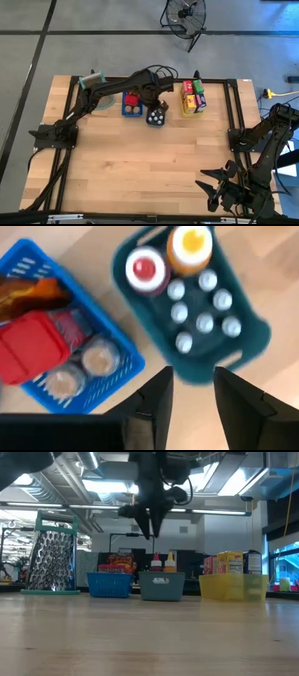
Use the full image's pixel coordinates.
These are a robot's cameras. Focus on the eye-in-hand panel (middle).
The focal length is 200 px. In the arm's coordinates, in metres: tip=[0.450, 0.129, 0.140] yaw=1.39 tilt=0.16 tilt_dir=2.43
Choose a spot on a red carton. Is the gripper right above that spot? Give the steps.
Red carton: pixel (16, 347)
Going straight down, the gripper lands at: (175, 336)
Error right in the image ≈ -0.133 m
Error up in the image ≈ 0.002 m
Image right, in the arm's axes = (cos(yaw), sin(yaw)) = (cos(1.39), sin(1.39)) = (0.180, 0.984)
Image up, in the arm's axes = (-sin(yaw), cos(yaw)) = (-0.984, 0.180)
Move = error right * image right + error up * image up = -0.133 * (0.180, 0.984) + 0.002 * (-0.984, 0.180) = (-0.026, -0.131) m
New position = tip + move = (0.450, 0.129) + (-0.026, -0.131) = (0.424, -0.002) m
Length of the move = sqrt((-0.026)^2 + (-0.131)^2) = 0.134 m
Lined up (within 0.02 m)? 0.134 >= 0.02, so no
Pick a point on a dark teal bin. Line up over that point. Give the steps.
Dark teal bin: pixel (247, 347)
Going straight down, the gripper lands at: (175, 336)
Error right in the image ≈ 0.073 m
Error up in the image ≈ -0.010 m
Image right, in the arm's axes = (cos(yaw), sin(yaw)) = (cos(1.39), sin(1.39)) = (0.180, 0.984)
Image up, in the arm's axes = (-sin(yaw), cos(yaw)) = (-0.984, 0.180)
Move = error right * image right + error up * image up = 0.073 * (0.180, 0.984) + (-0.010) * (-0.984, 0.180) = (0.023, 0.070) m
New position = tip + move = (0.450, 0.129) + (0.023, 0.070) = (0.473, 0.199) m
Length of the move = sqrt(0.023^2 + 0.070^2) = 0.074 m
Lined up before moving (within 0.02 m)? 0.074 >= 0.02, so no
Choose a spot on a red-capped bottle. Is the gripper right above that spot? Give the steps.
Red-capped bottle: pixel (144, 268)
Going straight down, the gripper lands at: (175, 336)
Error right in the image ≈ -0.027 m
Error up in the image ≈ 0.060 m
Image right, in the arm's axes = (cos(yaw), sin(yaw)) = (cos(1.39), sin(1.39)) = (0.180, 0.984)
Image up, in the arm's axes = (-sin(yaw), cos(yaw)) = (-0.984, 0.180)
Move = error right * image right + error up * image up = -0.027 * (0.180, 0.984) + 0.060 * (-0.984, 0.180) = (-0.064, -0.016) m
New position = tip + move = (0.450, 0.129) + (-0.064, -0.016) = (0.386, 0.113) m
Length of the move = sqrt((-0.064)^2 + (-0.016)^2) = 0.066 m
Lined up (within 0.02 m)? 0.066 >= 0.02, so no
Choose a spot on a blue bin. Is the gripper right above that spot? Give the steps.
Blue bin: pixel (116, 378)
Going straight down, the gripper lands at: (175, 336)
Error right in the image ≈ -0.062 m
Error up in the image ≈ -0.040 m
Image right, in the arm's axes = (cos(yaw), sin(yaw)) = (cos(1.39), sin(1.39)) = (0.180, 0.984)
Image up, in the arm's axes = (-sin(yaw), cos(yaw)) = (-0.984, 0.180)
Move = error right * image right + error up * image up = -0.062 * (0.180, 0.984) + (-0.040) * (-0.984, 0.180) = (0.028, -0.068) m
New position = tip + move = (0.450, 0.129) + (0.028, -0.068) = (0.478, 0.061) m
Length of the move = sqrt(0.028^2 + (-0.068)^2) = 0.074 m
Lined up (within 0.02 m)? 0.074 >= 0.02, so no
